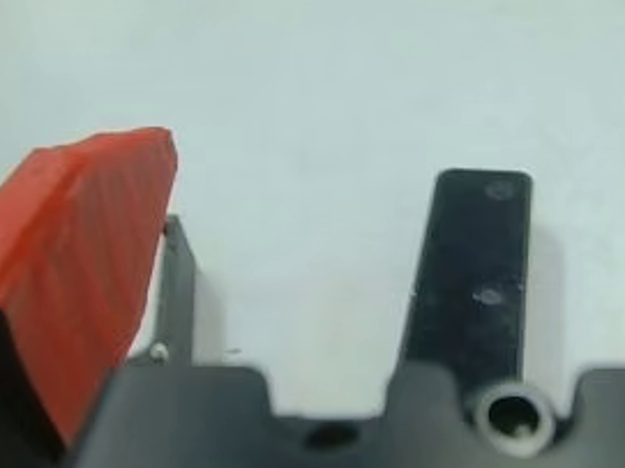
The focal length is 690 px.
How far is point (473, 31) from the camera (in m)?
0.280
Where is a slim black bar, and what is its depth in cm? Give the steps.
Location: (478, 268)
Endpoints: (417, 277), (525, 299)
Apparent size = sqrt((525 - 417)^2 + (299 - 277)^2) = 110 px
Actual size ≈ 2.6 cm
Distance = focal length * actual size / apparent size = 690 * 2.6 / 110 = 16.3 cm
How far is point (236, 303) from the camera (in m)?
0.184
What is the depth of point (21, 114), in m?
0.263
